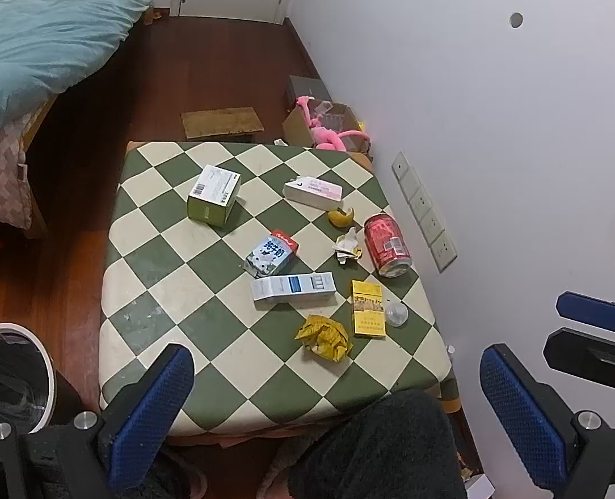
Let me know the depth of point [448, 368].
=> It's roughly 0.562 meters from the lens.
Now find how far point [232, 203] is from point [454, 402].
=> Approximately 0.555 meters.
Looking at this photo, what's the depth of point [96, 61]?
=> 0.833 meters or so.
Is it more than 0.9 meters from the camera to point [454, 402]? Answer yes or no.
=> No
